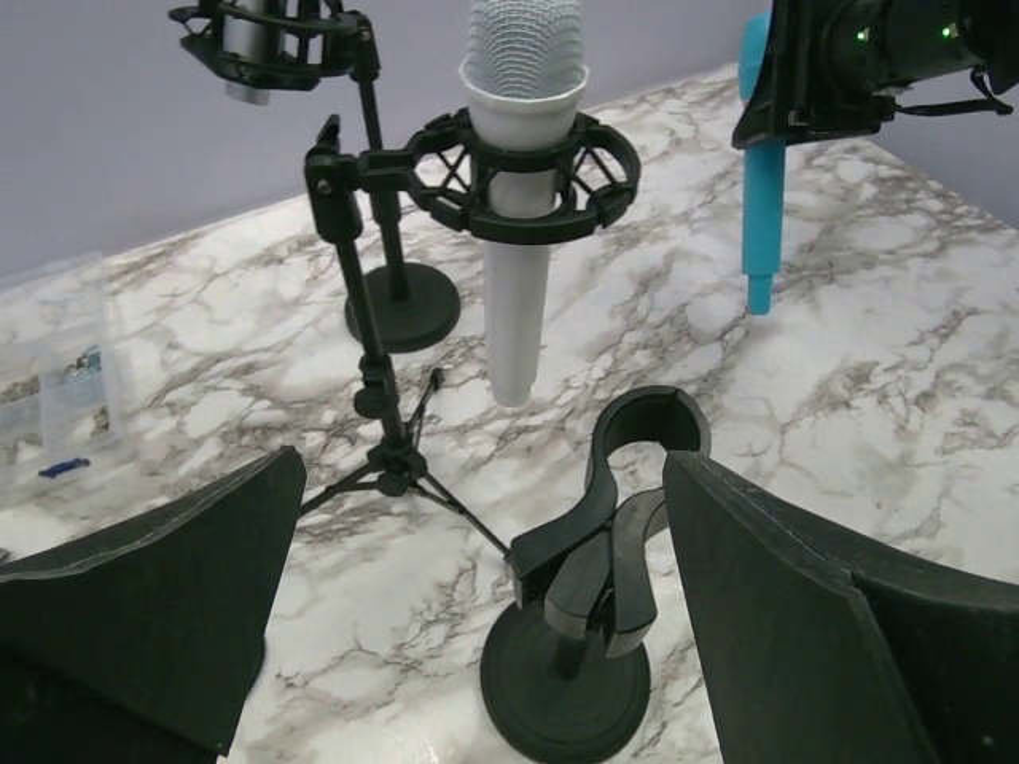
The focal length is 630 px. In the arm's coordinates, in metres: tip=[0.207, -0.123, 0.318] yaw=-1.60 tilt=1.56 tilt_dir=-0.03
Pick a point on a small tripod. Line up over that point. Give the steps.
Small tripod: pixel (394, 470)
Where the gripper would land: (497, 727)
Offset right in the image ~ -0.072 m
Offset up in the image ~ 0.150 m
Image right, in the arm's axes = (cos(yaw), sin(yaw)) = (cos(-1.60), sin(-1.60)) = (-0.029, -1.000)
Image up, in the arm's axes = (-sin(yaw), cos(yaw)) = (1.000, -0.029)
Move = offset right * image right + offset up * image up = -0.072 * (-0.029, -1.000) + 0.150 * (1.000, -0.029) = (0.152, 0.068) m
New position = tip + move = (0.207, -0.123) + (0.152, 0.068) = (0.359, -0.055) m
Distance to move = sqrt(0.152**2 + 0.068**2) = 0.167 m
Lined up to begin with (within 0.02 m)? 0.167 >= 0.02, so no
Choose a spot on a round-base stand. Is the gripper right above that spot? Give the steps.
Round-base stand: pixel (416, 322)
Where the gripper would land: (497, 727)
Offset right in the image ~ -0.078 m
Offset up in the image ~ 0.332 m
Image right, in the arm's axes = (cos(yaw), sin(yaw)) = (cos(-1.60), sin(-1.60)) = (-0.029, -1.000)
Image up, in the arm's axes = (-sin(yaw), cos(yaw)) = (1.000, -0.029)
Move = offset right * image right + offset up * image up = -0.078 * (-0.029, -1.000) + 0.332 * (1.000, -0.029) = (0.334, 0.068) m
New position = tip + move = (0.207, -0.123) + (0.334, 0.068) = (0.541, -0.055) m
Distance to move = sqrt(0.334**2 + 0.068**2) = 0.341 m
Lined up (within 0.02 m)? 0.341 >= 0.02, so no
